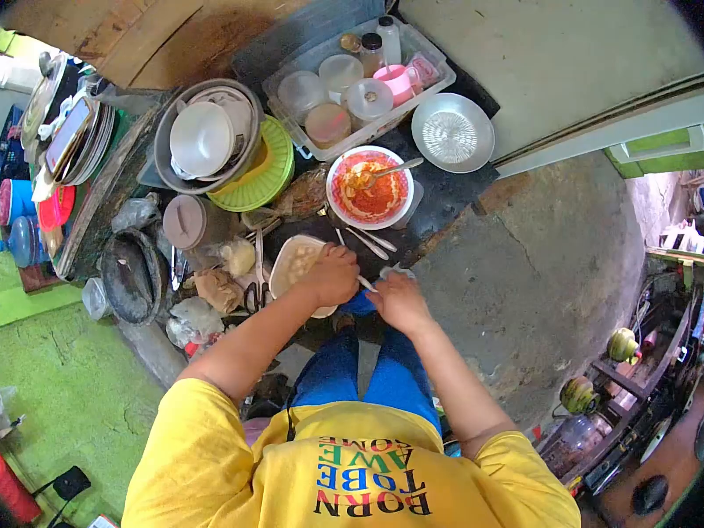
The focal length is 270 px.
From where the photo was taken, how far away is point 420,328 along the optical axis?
45.4 centimetres

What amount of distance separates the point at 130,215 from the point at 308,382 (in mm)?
601

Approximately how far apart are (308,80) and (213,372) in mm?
554

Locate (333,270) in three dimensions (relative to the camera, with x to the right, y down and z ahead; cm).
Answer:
(-3.2, 1.1, 47.5)

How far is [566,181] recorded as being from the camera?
1085 millimetres

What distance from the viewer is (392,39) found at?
43.6 centimetres

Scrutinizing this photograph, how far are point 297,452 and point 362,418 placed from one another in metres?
0.21

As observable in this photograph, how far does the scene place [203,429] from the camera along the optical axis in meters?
0.21

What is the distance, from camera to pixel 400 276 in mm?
521

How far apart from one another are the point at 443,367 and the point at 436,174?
407 mm

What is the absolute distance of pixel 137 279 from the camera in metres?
0.49

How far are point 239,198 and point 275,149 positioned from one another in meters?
0.12

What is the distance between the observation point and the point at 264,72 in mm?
419

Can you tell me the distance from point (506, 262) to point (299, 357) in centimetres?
109.1

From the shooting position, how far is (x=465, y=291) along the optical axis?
3.949ft

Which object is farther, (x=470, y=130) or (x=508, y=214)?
(x=508, y=214)

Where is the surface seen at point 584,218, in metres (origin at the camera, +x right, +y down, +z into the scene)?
(1.297, -0.241, 1.079)

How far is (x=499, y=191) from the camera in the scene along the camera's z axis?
3.620 feet

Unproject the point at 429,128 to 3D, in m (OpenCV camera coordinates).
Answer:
(0.172, -0.294, 0.524)
